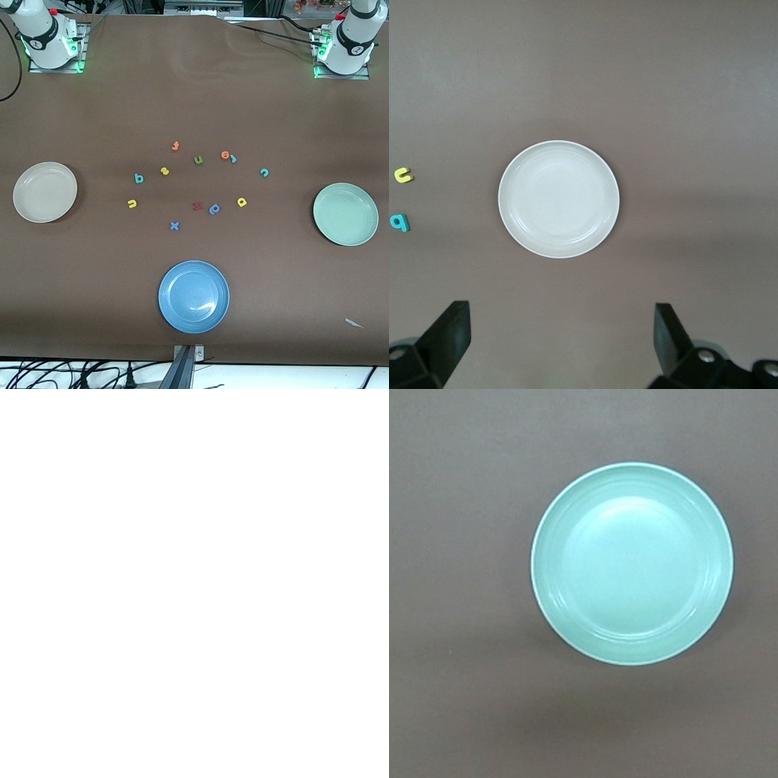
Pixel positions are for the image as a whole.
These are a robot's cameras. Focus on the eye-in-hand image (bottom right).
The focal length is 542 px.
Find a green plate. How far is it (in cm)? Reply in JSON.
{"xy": [632, 565], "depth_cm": 54.7}
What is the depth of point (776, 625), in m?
0.572
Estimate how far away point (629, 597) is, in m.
0.554
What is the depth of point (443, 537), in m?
0.539
